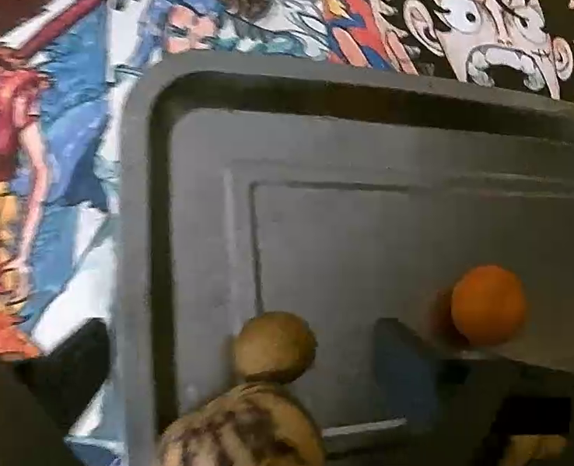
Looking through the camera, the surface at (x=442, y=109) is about 0.272m away.
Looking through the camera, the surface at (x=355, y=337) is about 0.229m away.
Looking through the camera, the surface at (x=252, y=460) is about 0.154m away.
